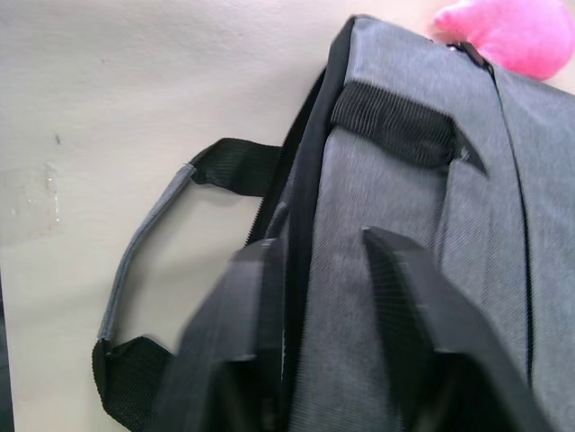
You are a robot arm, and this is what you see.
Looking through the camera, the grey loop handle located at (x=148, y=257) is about 6.6 inches away.
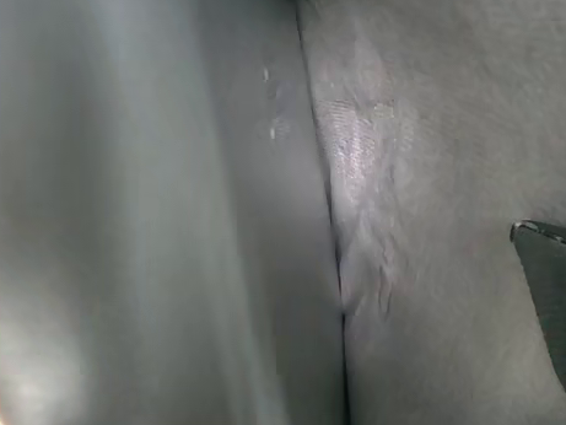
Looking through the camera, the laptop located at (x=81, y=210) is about 4.3 inches away.
